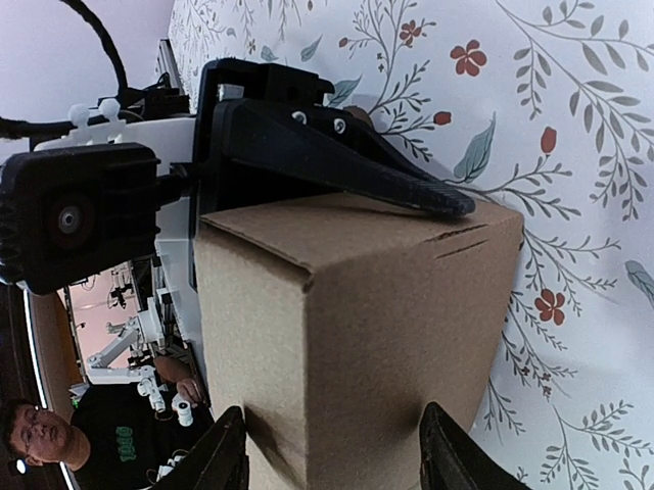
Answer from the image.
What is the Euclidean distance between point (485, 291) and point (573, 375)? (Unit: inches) I get 2.2 inches.
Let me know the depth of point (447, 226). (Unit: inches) The camera is 3.6 inches from point (447, 226).
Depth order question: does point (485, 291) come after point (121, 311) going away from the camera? No.
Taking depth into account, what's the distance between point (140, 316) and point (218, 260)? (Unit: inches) Best guess: 45.5 inches.
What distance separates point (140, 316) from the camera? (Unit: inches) 41.0 inches from the camera.
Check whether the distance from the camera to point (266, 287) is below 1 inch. No.
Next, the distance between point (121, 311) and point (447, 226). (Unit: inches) Straight line: 151.0 inches.
